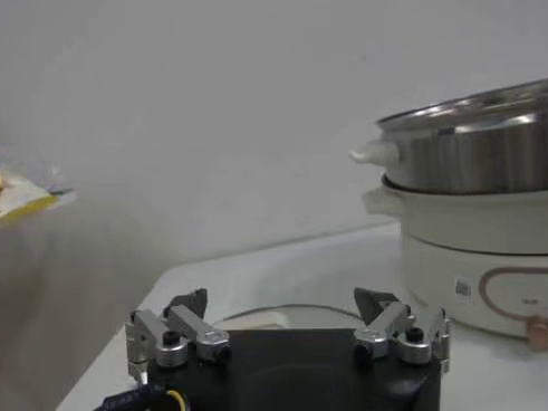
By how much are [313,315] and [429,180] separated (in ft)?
0.73

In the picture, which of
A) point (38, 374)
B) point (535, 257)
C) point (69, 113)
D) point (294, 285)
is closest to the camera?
point (535, 257)

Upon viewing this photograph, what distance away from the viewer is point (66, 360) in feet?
2.84

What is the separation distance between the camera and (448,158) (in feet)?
1.11

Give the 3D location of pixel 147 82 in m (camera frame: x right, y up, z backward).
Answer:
(-0.248, 0.241, -0.710)

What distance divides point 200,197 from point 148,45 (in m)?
0.31

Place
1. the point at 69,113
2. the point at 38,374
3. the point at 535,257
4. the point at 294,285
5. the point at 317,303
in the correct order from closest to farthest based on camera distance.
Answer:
1. the point at 535,257
2. the point at 317,303
3. the point at 294,285
4. the point at 69,113
5. the point at 38,374

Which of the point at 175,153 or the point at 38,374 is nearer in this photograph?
the point at 175,153

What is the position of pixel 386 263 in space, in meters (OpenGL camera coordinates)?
(0.176, -0.090, -0.578)

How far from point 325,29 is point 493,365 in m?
0.59

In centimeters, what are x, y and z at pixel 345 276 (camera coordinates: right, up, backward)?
(10.9, -10.8, -56.4)

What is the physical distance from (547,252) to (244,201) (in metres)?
0.53

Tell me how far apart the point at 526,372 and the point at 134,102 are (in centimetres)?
72.6

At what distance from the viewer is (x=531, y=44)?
2.179 ft

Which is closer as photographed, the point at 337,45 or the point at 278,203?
the point at 337,45

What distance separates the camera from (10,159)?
589 millimetres

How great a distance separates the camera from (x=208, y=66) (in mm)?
700

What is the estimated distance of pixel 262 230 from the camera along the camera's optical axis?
2.526ft

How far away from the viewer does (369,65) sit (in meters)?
0.69

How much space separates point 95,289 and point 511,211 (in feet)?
2.67

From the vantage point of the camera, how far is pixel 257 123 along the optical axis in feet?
2.37

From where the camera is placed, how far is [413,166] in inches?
14.93

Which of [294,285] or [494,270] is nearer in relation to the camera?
[494,270]
